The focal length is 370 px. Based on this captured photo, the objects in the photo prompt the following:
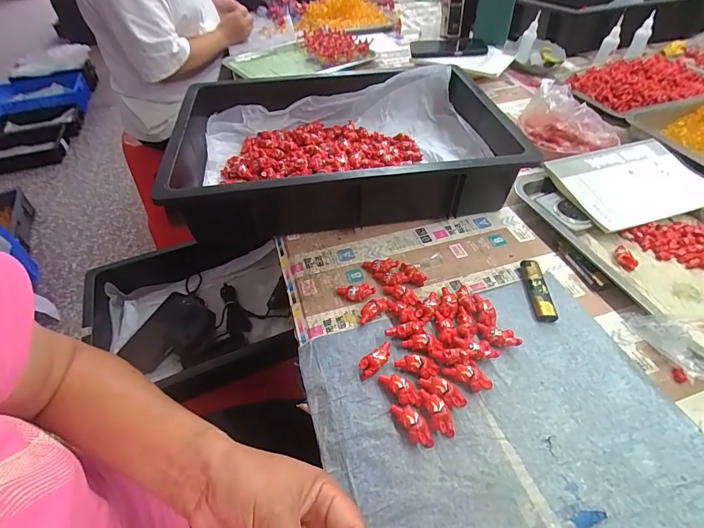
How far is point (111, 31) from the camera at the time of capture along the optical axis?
1.013m

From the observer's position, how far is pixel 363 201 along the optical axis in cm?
47.2

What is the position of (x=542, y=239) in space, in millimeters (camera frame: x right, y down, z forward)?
(245, -32, 479)

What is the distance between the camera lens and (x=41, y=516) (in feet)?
0.646

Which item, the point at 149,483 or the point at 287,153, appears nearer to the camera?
the point at 149,483

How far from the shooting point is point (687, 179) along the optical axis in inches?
19.84

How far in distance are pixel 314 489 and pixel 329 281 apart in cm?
22.4

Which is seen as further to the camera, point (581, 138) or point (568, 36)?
point (568, 36)

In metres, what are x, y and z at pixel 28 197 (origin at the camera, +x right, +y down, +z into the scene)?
(-1.651, -0.340, 1.897)

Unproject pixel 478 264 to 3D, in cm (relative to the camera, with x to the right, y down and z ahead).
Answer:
(15.2, 0.1, 44.6)

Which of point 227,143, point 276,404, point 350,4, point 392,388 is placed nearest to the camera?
point 392,388

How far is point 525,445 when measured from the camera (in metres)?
0.305

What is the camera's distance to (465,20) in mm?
873

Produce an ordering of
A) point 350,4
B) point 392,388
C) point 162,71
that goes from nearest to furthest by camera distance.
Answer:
point 392,388 < point 162,71 < point 350,4

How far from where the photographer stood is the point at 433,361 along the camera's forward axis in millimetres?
351

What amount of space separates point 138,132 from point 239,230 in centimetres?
91.8

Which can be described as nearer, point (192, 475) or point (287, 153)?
point (192, 475)

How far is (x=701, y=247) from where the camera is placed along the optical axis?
1.440 ft

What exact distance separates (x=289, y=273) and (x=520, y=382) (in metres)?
0.275

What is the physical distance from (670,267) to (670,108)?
376mm

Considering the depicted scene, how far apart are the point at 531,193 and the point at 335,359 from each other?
1.201ft

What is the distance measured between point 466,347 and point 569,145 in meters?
0.392

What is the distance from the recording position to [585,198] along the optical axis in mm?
490
